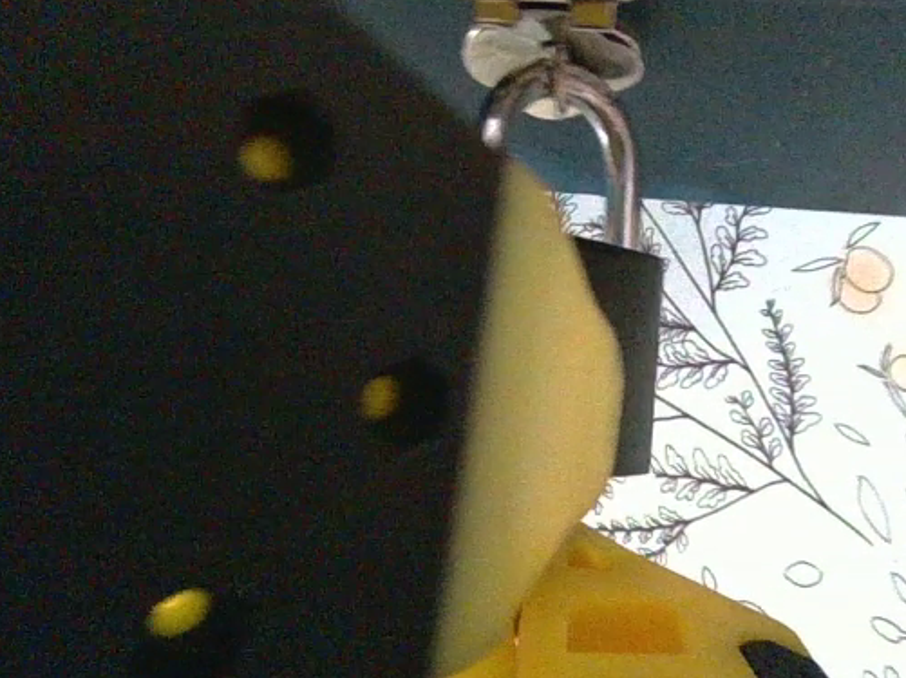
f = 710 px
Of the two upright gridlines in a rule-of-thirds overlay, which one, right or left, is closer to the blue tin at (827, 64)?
Right.
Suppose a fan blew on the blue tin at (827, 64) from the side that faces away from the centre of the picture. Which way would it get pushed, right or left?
Left.
